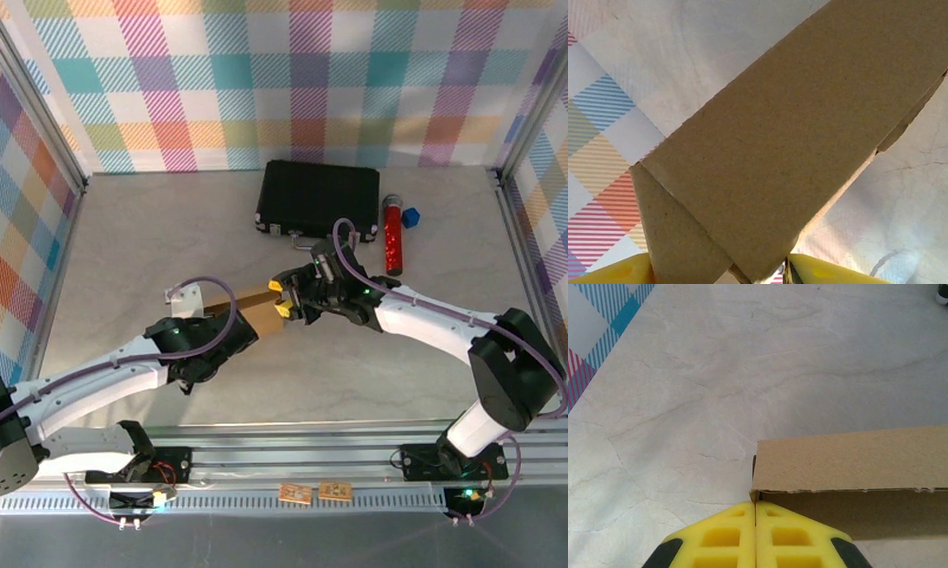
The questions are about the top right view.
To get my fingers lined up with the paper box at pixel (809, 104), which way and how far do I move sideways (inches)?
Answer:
right 0.9 inches
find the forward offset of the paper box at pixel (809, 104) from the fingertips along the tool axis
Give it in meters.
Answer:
0.023 meters
